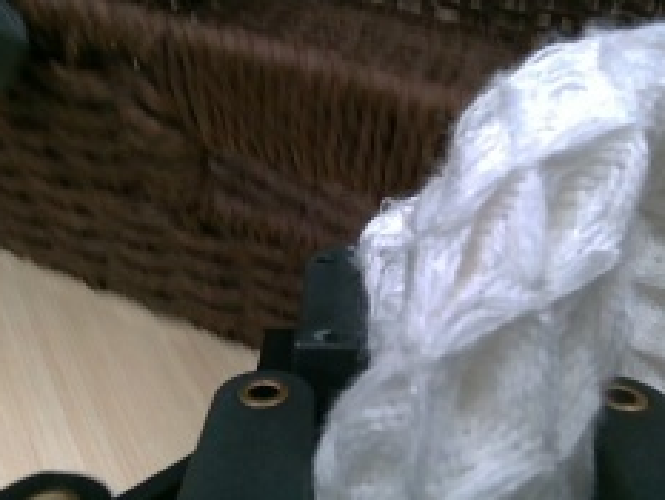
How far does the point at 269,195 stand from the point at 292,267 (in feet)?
0.07

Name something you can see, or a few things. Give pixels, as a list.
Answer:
- white knitted cloth [626, 278]

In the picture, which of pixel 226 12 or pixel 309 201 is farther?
pixel 226 12

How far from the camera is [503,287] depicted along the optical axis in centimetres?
6.1

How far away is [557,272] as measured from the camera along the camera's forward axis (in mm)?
62

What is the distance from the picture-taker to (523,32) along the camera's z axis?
356 mm

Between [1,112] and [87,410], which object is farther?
[87,410]

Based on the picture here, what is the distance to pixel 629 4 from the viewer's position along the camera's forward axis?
322 millimetres

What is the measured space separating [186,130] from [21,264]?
13.7 cm

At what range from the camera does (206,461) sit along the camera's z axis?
64mm

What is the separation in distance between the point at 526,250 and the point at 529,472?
0.02 metres

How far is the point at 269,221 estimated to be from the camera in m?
0.16

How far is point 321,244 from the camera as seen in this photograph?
158 millimetres

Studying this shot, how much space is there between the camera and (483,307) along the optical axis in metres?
0.06

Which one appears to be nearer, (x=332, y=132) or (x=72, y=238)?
(x=332, y=132)

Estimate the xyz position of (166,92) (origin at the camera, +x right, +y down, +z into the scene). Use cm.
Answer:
(-3.7, -3.5, 13.8)

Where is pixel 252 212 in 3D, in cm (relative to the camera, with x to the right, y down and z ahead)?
(-2.1, -1.0, 16.4)

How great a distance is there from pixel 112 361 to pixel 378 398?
0.17 metres
